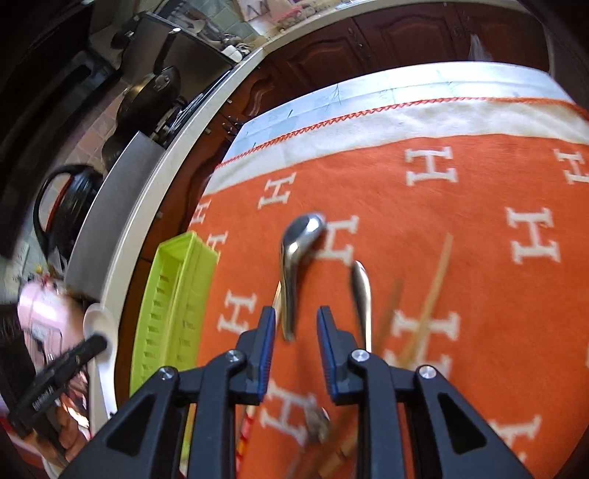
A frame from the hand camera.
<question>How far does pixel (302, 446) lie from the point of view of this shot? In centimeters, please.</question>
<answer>12.8</answer>
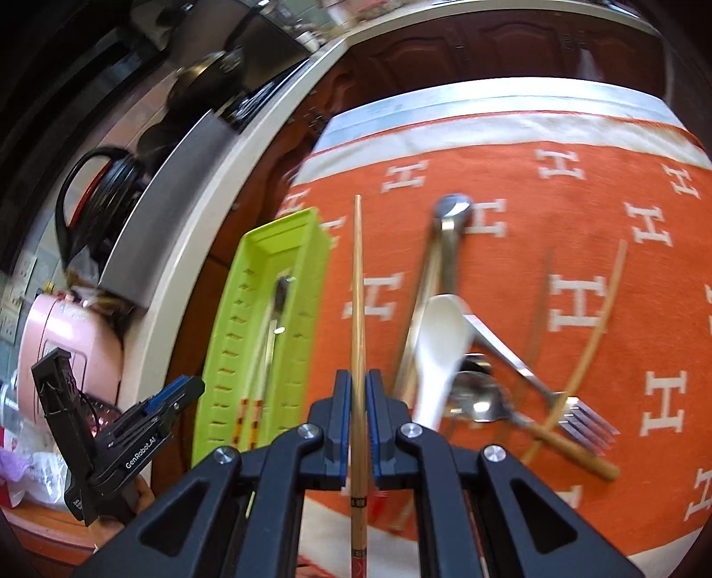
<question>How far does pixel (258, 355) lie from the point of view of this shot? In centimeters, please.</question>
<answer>28.1</answer>
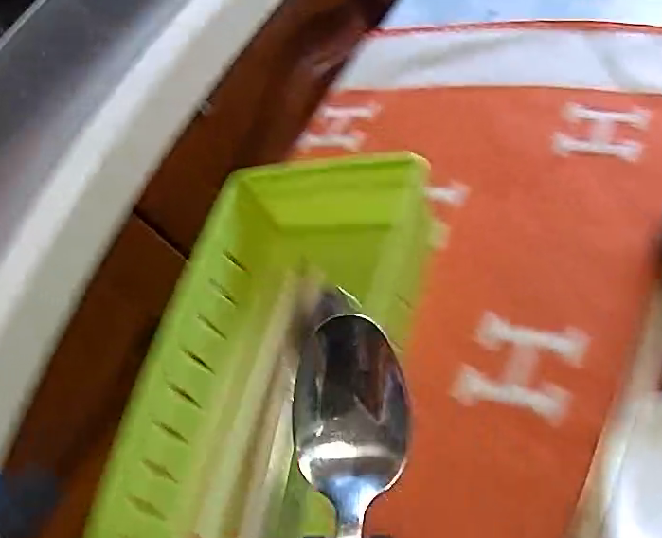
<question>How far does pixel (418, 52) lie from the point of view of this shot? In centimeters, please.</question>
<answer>40.6</answer>
